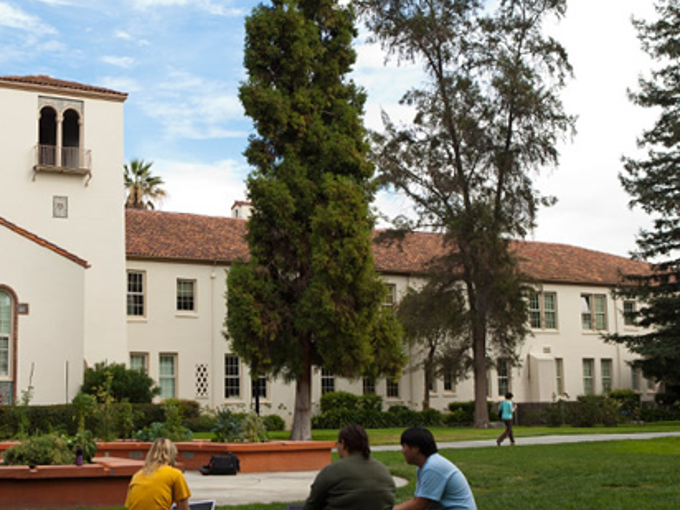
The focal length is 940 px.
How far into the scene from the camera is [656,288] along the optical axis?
127ft

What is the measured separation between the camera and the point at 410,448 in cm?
716

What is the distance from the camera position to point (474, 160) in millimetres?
35266

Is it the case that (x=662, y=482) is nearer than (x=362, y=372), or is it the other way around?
(x=662, y=482)

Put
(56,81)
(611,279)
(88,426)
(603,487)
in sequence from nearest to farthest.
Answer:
(603,487), (88,426), (56,81), (611,279)

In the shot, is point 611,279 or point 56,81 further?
point 611,279

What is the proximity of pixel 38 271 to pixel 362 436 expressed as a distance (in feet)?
79.9

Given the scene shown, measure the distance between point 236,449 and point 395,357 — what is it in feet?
28.1

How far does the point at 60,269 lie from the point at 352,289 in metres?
10.7

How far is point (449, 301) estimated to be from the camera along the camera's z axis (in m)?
35.8

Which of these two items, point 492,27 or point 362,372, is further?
point 492,27

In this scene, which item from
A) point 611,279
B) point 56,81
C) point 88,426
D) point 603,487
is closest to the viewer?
point 603,487

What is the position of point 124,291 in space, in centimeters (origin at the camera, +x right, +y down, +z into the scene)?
(-802, 136, 3473)

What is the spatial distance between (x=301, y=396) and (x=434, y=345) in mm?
15927

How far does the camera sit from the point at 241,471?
17.0 m

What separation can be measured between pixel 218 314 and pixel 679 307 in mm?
18022

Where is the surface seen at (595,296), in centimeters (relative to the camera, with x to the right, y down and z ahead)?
(1289, 209, 4915)

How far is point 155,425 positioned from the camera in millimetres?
18312

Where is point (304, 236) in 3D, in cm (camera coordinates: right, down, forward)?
(-93, -47, 2460)

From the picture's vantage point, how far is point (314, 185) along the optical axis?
24.4m

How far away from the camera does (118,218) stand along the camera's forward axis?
116 ft

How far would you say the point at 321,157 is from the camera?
976 inches

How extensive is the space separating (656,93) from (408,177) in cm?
1119
